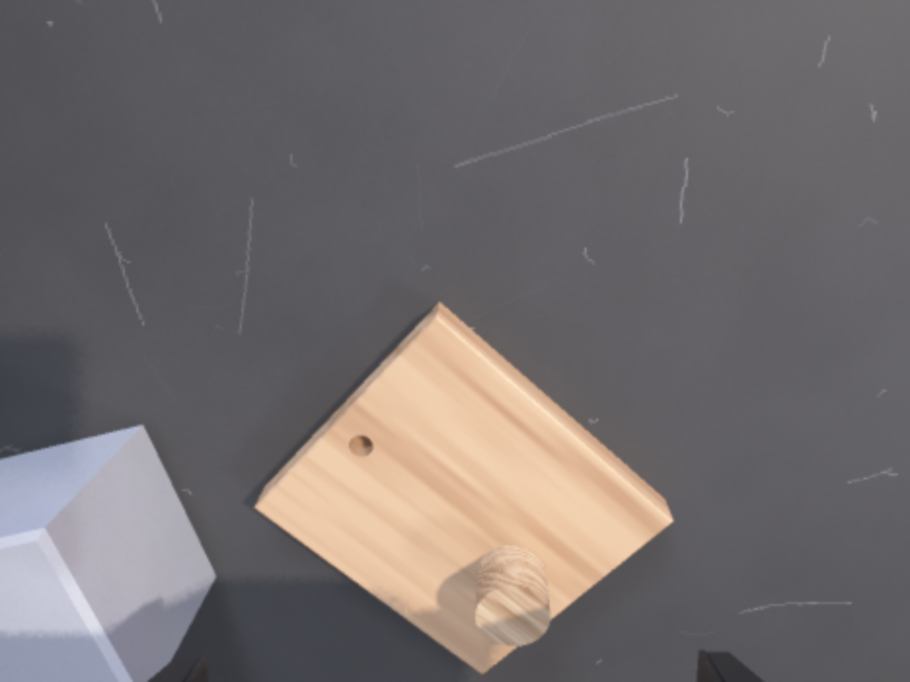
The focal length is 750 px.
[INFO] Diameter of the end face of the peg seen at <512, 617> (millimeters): 16 mm
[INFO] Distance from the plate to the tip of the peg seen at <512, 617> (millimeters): 15 mm
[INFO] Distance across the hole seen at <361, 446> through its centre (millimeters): 5 mm
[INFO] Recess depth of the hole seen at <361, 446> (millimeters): 5 mm
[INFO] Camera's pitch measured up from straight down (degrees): 21 degrees
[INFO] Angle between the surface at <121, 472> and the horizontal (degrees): 90 degrees
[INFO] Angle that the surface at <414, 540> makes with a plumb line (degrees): 90 degrees
